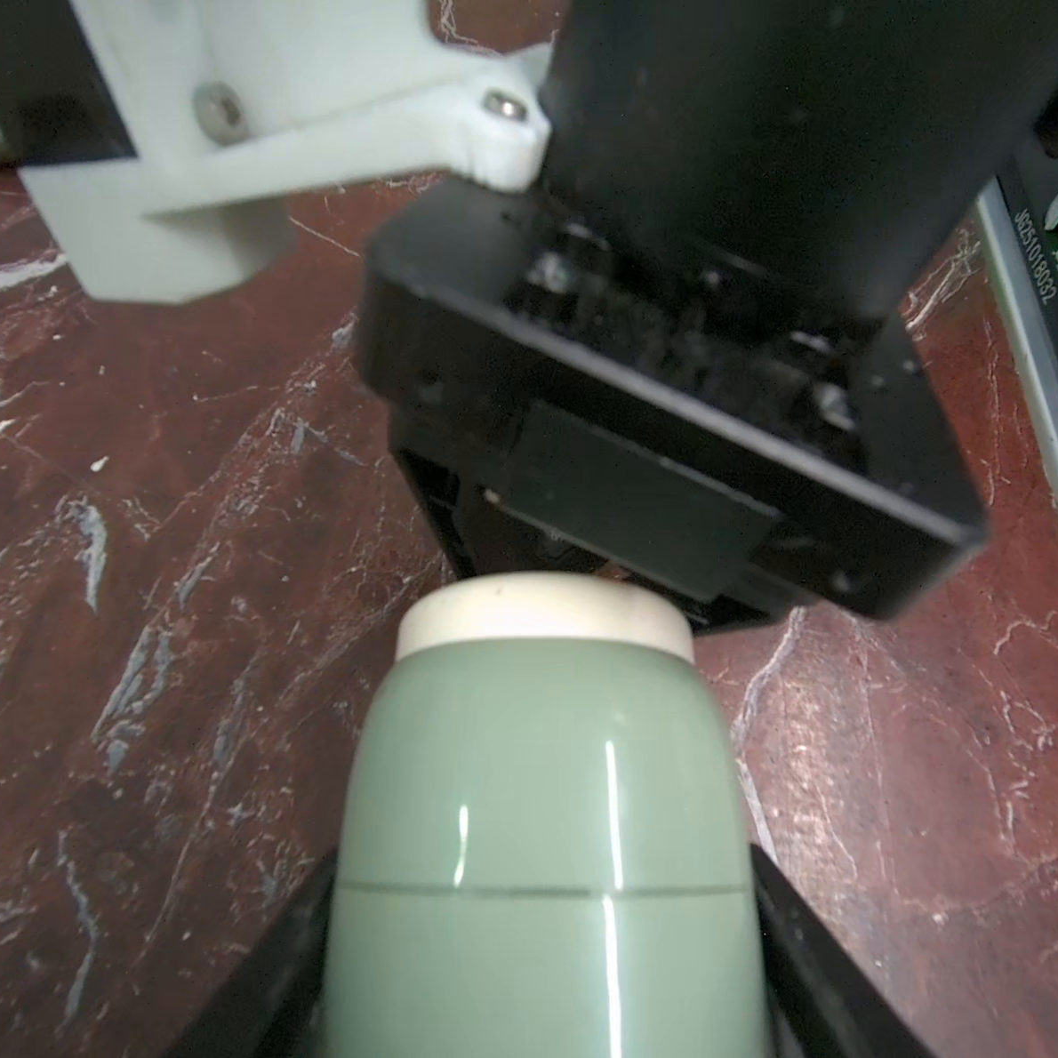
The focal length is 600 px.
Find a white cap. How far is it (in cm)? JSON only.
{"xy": [498, 605], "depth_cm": 7.9}
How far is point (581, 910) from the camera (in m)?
0.06
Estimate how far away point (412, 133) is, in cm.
7.0
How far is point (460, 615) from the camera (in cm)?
8.0
